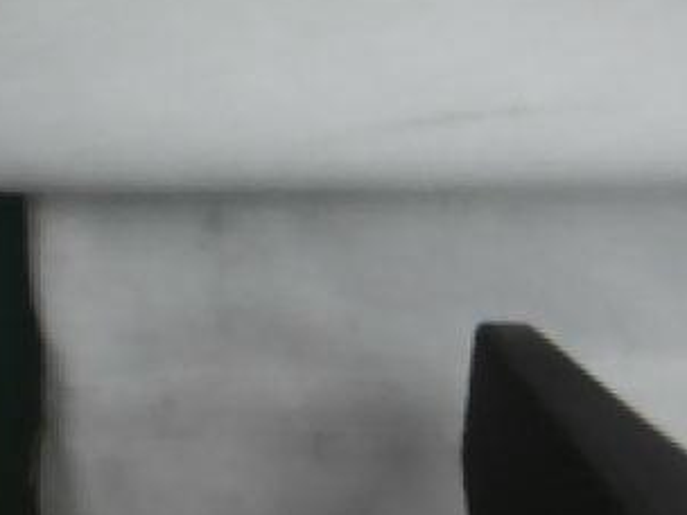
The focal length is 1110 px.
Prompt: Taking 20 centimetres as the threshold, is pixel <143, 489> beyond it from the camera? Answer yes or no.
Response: No

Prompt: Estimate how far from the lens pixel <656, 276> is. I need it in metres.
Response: The camera is separated from pixel <656, 276> by 0.152 metres.

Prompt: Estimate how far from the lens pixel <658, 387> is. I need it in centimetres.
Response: The estimated depth of pixel <658, 387> from the camera is 15.6 centimetres.

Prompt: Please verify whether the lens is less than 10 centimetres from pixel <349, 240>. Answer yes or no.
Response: No

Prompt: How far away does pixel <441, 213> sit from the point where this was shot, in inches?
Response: Pixel <441, 213> sits 5.6 inches from the camera.

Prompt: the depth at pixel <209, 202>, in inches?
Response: The distance between the lens and pixel <209, 202> is 5.2 inches.

